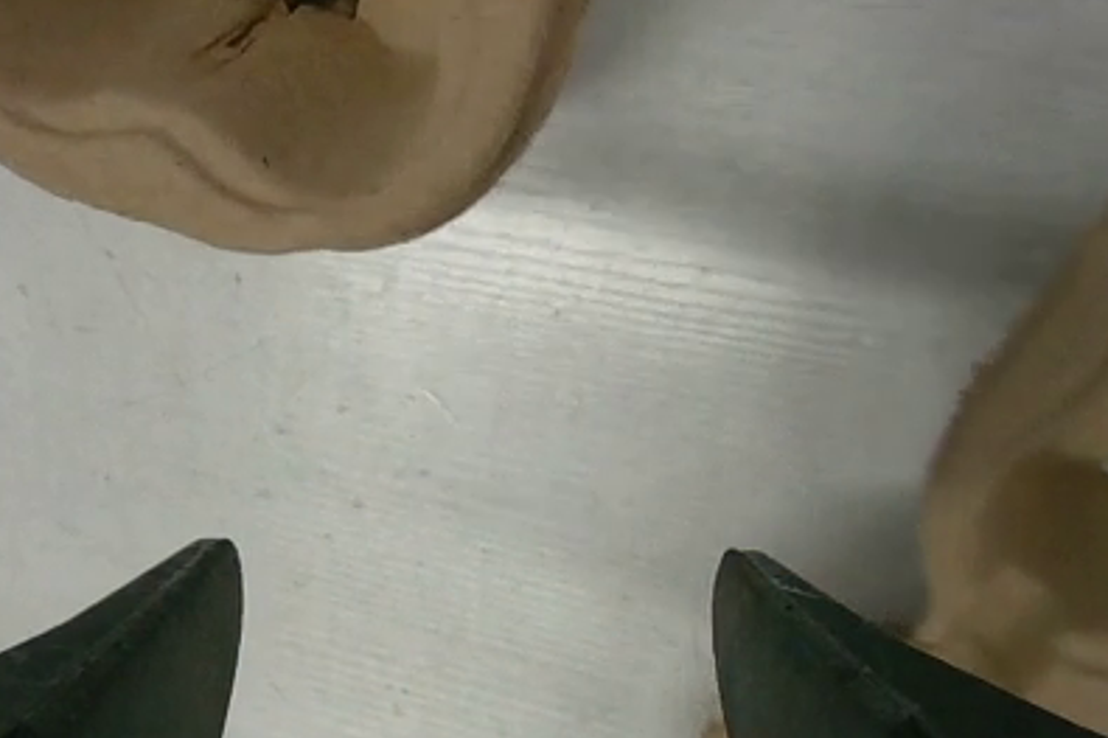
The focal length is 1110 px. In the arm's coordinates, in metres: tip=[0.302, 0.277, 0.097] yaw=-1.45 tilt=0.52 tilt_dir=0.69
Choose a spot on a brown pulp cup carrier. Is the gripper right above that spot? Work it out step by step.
Brown pulp cup carrier: at (259, 7)
Where the gripper would land: (608, 342)
Gap right in the picture ≈ -0.054 m
Gap up in the picture ≈ 0.066 m
Picture right, in the arm's axes = (cos(yaw), sin(yaw)) = (cos(-1.45), sin(-1.45)) = (0.121, -0.993)
Picture up, in the arm's axes = (-sin(yaw), cos(yaw)) = (0.993, 0.121)
Move = gap right * picture right + gap up * picture up = -0.054 * (0.121, -0.993) + 0.066 * (0.993, 0.121) = (0.059, 0.062) m
Goal = tip + move = (0.302, 0.277) + (0.059, 0.062) = (0.361, 0.339) m
Distance to move = sqrt(0.059^2 + 0.062^2) = 0.086 m
Lined up (within 0.02 m)? 0.086 >= 0.02, so no
